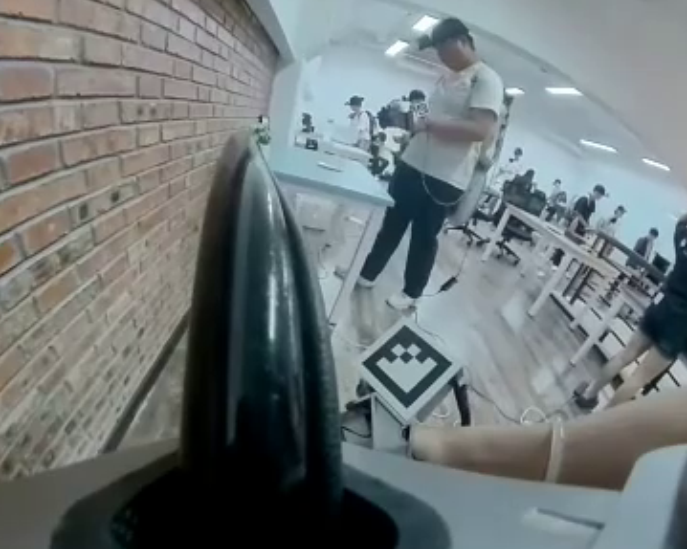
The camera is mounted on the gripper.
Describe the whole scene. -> A wide, distorted view shows a bright room with a brick wall on the left and a person in a cap and light T-shirt standing by a table. More people, desks and office chairs fill the background. A board with a black and white pattern stands near the middle, and a dark, shiny finger-like part rises in the foreground.
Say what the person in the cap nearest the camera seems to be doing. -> Handling a small device with a cable
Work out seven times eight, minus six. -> Seven times eight is 56, and taking away six leaves 50.
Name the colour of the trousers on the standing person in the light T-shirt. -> Black or very dark
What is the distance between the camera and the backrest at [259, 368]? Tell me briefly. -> 7 centimeters, roughly.
